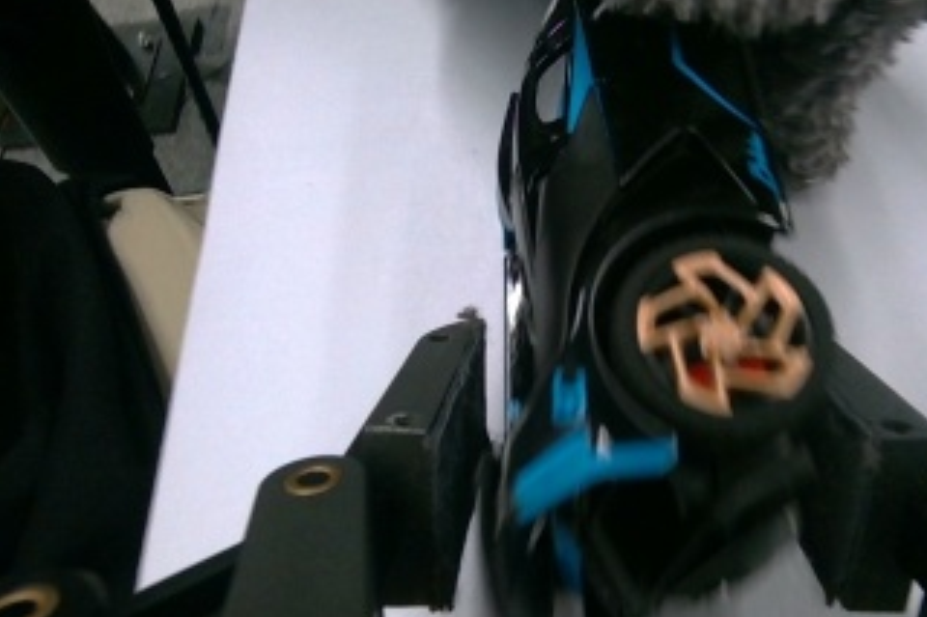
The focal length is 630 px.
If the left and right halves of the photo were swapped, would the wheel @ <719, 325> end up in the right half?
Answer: No
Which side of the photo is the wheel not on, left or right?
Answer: Left
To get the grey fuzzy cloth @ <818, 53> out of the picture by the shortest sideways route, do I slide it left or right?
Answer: Right
